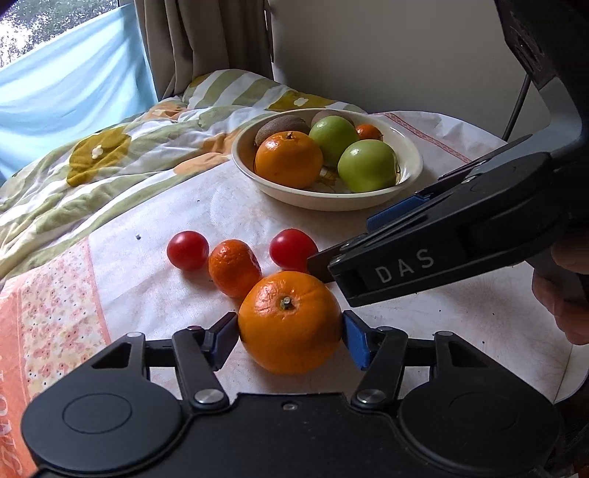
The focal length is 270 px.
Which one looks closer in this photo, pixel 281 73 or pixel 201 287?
pixel 201 287

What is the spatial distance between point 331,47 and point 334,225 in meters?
1.07

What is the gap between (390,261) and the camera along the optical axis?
0.271ft

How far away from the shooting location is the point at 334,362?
0.520ft

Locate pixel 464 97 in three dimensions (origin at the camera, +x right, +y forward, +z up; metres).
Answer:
(0.544, 0.623, 0.493)

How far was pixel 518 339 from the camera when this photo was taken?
0.15 m

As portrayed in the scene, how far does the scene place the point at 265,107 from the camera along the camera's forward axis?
0.88 meters

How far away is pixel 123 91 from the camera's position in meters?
1.00

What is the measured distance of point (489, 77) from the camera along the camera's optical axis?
1.682 feet

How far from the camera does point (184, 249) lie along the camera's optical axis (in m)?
0.19

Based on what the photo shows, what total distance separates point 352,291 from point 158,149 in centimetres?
74.5

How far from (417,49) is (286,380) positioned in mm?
991

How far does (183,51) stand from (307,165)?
1081 mm

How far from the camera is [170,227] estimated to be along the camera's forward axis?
241 millimetres

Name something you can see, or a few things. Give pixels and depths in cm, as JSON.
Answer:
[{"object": "large orange", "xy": [290, 322], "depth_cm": 12.7}, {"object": "small mandarin", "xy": [235, 267], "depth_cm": 17.3}]

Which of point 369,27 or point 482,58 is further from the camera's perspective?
point 369,27

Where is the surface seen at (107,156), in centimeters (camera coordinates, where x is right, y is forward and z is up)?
(-55.2, 65.5, 29.7)

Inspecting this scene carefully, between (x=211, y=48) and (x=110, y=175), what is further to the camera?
(x=211, y=48)
